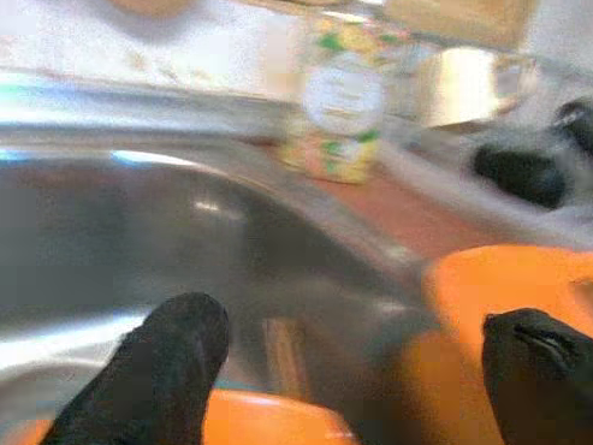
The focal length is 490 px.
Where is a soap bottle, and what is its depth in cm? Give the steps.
Location: (355, 47)
Endpoints: (301, 76), (386, 95)
Span in pixels = √((386 − 301)² + (95 − 76)²) = 87 px
Actual span ≈ 6.8 cm
Distance from the camera = focal length × actual span ÷ span in pixels = 490 × 6.8 ÷ 87 = 38.3 cm
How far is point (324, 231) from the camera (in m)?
0.312
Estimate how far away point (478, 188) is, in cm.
39.9
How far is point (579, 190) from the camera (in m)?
0.465
